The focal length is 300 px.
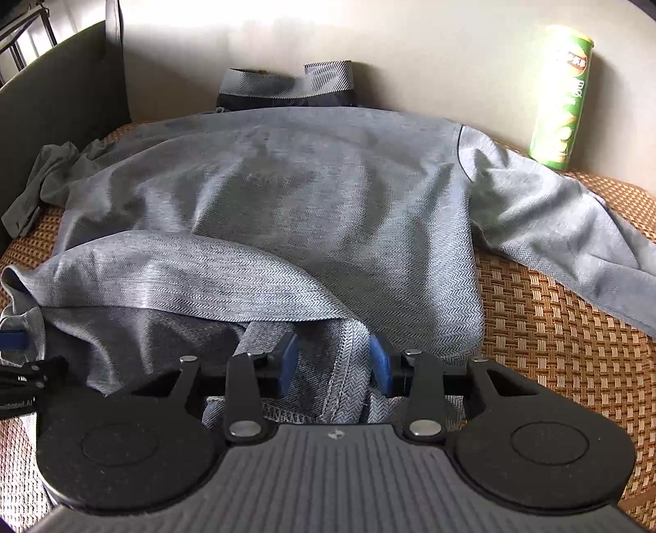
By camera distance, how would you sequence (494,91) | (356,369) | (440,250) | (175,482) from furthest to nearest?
(494,91), (440,250), (356,369), (175,482)

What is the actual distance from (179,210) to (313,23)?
0.318 metres

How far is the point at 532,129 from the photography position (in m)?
0.331

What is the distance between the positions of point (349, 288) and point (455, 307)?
71 millimetres

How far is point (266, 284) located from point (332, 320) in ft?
0.171

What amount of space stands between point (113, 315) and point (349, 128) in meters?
0.308

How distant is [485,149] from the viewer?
11.70 inches

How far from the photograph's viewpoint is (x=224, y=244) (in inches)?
7.78

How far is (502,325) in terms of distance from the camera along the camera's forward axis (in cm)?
18.7

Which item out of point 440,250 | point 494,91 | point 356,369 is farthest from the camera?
point 494,91

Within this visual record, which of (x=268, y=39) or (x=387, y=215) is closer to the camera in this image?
(x=387, y=215)

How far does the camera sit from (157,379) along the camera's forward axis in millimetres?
76

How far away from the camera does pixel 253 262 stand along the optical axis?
0.621ft

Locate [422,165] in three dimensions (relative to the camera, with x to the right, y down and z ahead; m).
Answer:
(0.093, -0.109, 0.287)

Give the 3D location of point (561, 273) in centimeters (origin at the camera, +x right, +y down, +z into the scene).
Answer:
(18.6, 0.0, 19.7)

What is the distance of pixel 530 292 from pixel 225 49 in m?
0.511

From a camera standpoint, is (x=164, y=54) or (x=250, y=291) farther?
(x=164, y=54)

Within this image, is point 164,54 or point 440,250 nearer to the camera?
point 440,250

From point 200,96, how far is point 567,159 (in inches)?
22.86

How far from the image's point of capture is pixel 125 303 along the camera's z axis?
7.63 inches

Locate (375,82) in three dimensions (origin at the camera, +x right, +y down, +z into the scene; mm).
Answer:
(63, -265, 363)

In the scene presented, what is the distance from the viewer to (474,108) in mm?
350

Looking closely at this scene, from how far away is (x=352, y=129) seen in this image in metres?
0.329
